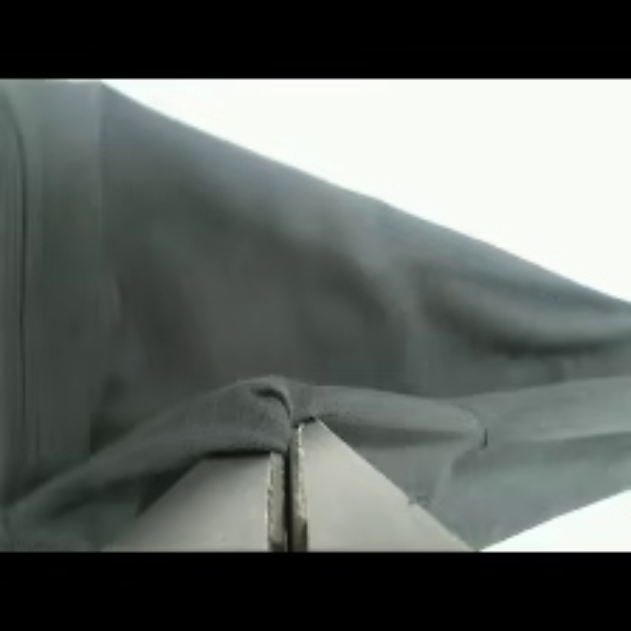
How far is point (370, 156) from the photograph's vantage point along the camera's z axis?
0.288 m

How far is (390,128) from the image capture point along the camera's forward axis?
0.296 metres

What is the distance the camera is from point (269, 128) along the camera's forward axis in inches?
10.08
